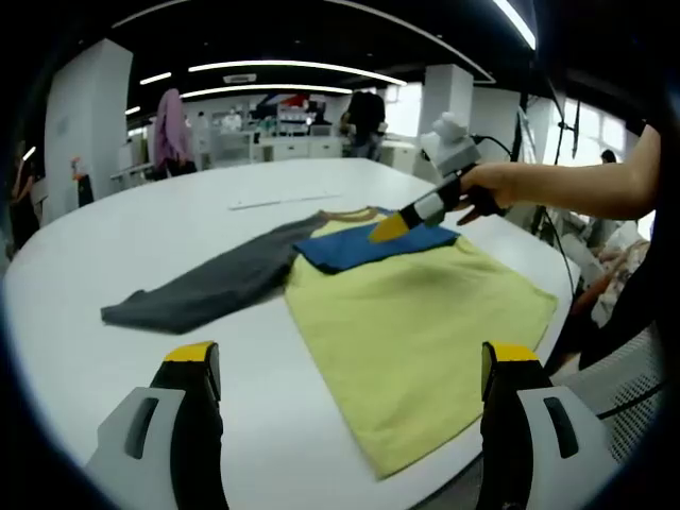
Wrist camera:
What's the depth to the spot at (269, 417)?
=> Around 13.2 cm.
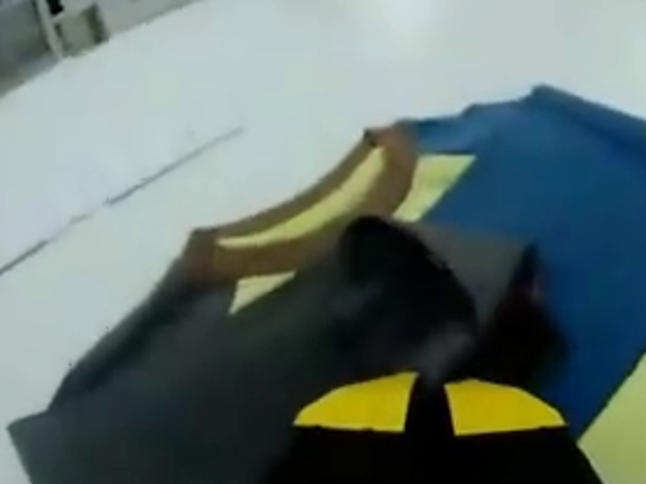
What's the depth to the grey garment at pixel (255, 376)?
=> Around 17.9 cm.
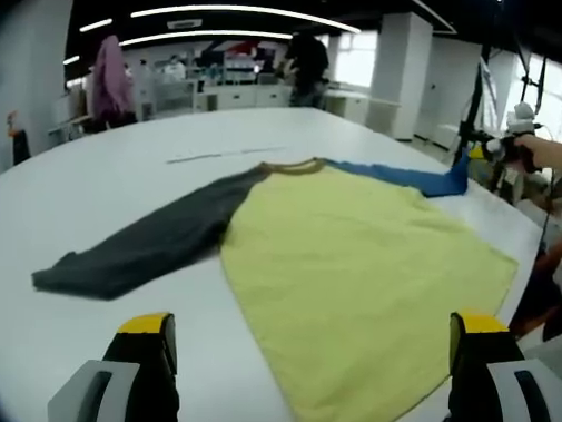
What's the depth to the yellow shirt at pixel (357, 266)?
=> Around 24.2 cm.
